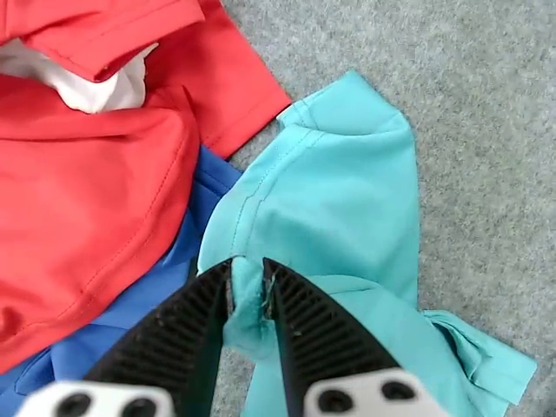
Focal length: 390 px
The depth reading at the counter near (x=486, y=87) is 264 mm.
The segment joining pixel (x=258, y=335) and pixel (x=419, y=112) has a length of 195 mm.
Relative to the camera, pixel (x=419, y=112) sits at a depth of 260 mm.
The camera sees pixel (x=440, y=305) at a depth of 284 mm.
